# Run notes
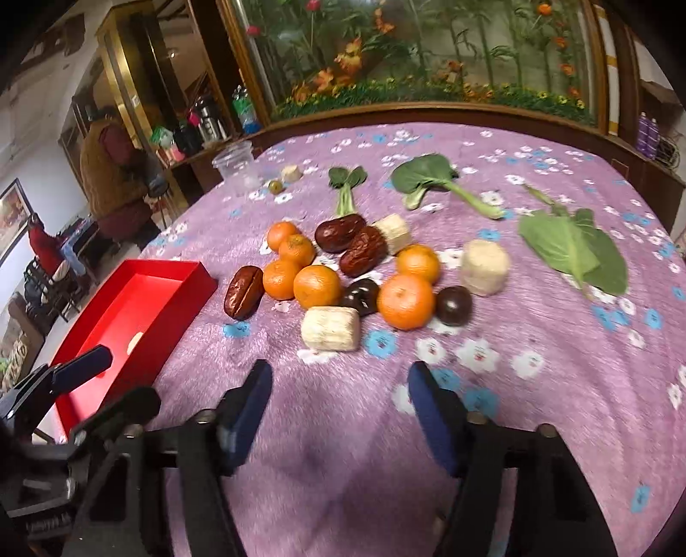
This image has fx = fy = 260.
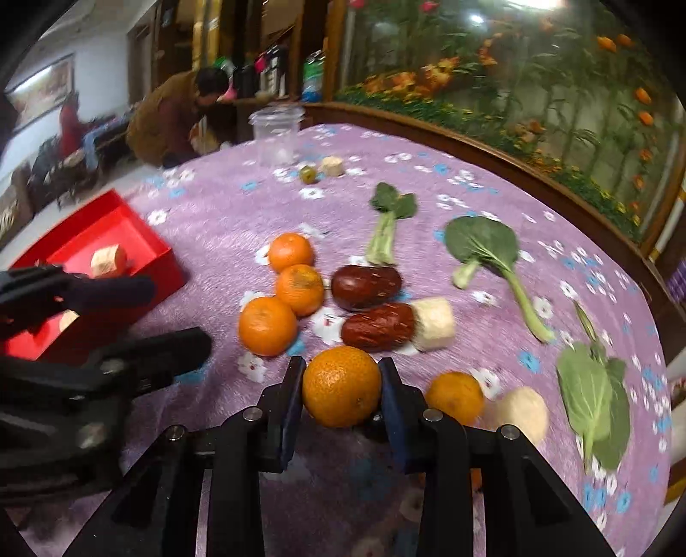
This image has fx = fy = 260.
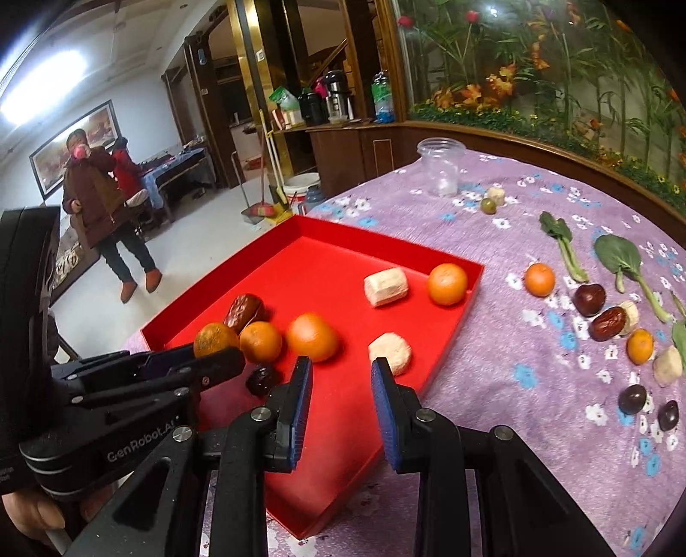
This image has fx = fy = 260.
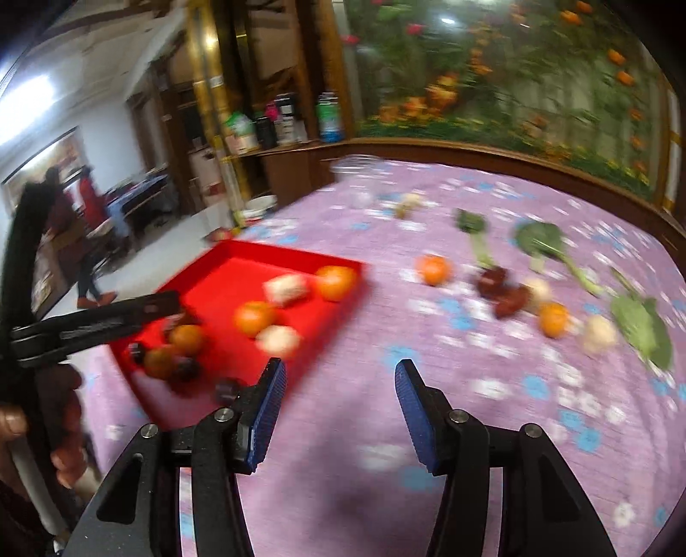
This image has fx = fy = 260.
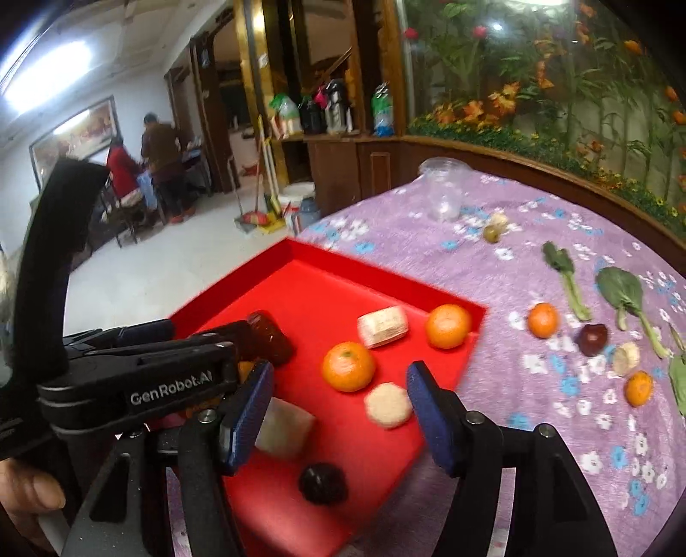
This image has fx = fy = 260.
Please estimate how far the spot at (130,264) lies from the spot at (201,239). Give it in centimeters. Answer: Around 93.3 centimeters.
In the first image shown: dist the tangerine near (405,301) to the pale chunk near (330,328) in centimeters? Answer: Around 4.9 centimeters.
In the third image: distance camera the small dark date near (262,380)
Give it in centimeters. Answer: Around 17.5 centimeters.
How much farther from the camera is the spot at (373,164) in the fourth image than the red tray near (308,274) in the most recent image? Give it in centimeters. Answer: 10.0 centimeters.
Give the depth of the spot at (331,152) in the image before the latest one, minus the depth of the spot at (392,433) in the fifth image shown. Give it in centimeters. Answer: 122.4 centimeters.
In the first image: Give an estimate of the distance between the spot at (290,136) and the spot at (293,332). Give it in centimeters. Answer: Around 140.6 centimeters.
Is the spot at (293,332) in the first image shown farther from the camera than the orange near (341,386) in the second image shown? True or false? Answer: True.
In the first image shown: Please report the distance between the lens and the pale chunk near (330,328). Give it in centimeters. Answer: Around 15.9 centimeters.
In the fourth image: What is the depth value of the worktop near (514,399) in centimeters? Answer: Around 15.4 centimeters.
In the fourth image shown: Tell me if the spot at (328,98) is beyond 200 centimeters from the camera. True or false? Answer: False.
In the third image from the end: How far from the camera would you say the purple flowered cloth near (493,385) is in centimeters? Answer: Around 15.6 centimeters.
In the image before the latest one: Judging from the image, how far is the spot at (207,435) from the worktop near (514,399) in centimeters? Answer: Around 19.7 centimeters.
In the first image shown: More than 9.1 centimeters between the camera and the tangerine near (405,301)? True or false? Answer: True.
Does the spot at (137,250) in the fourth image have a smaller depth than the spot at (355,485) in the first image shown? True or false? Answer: False.
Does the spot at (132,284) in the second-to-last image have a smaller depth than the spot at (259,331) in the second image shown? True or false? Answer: False.
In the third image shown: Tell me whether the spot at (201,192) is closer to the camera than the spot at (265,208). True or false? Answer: False.
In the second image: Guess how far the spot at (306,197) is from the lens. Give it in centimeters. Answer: Around 28.6 centimeters.
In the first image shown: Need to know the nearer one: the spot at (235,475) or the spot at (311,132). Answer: The spot at (235,475).
